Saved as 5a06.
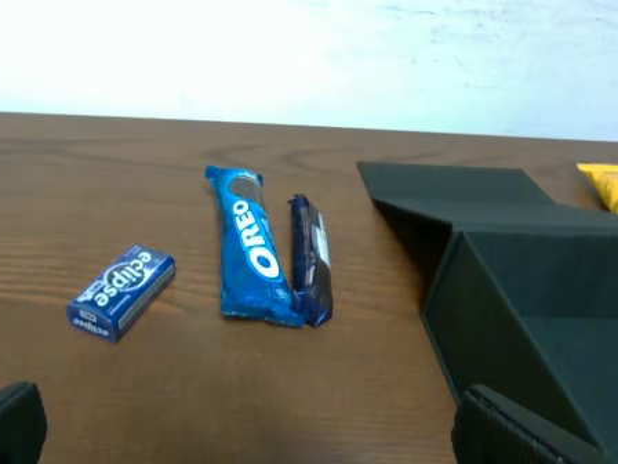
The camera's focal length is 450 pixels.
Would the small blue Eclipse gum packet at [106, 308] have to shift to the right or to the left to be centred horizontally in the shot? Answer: Right.
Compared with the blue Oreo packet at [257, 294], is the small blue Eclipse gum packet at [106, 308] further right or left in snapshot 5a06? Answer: Left.
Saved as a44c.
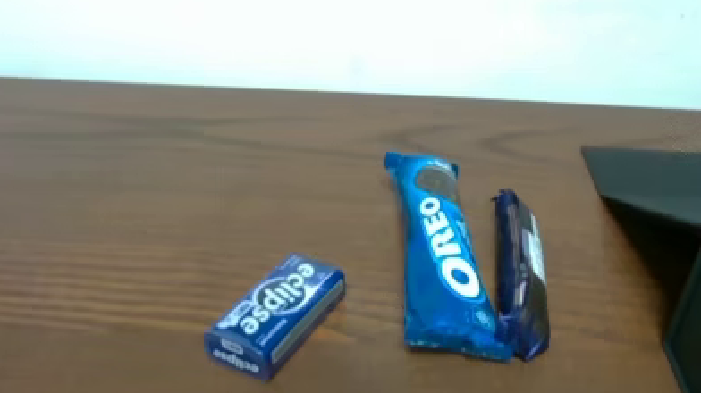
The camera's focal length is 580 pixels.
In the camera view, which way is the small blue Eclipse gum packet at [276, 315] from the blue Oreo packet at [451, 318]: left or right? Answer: Left.
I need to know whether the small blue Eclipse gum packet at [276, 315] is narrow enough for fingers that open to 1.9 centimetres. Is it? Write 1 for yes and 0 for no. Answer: 0
